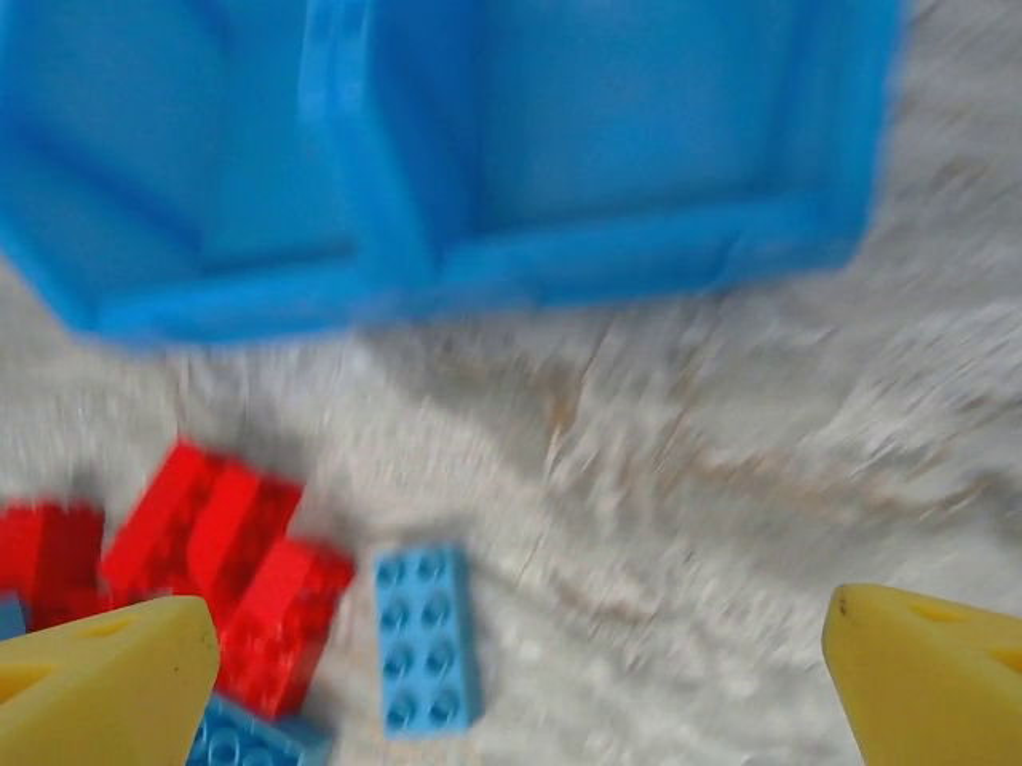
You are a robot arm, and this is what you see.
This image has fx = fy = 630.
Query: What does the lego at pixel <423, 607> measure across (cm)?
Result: about 3.4 cm
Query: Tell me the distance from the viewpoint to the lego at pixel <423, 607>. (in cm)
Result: about 22.6 cm
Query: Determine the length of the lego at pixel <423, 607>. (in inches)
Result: about 2.5 in
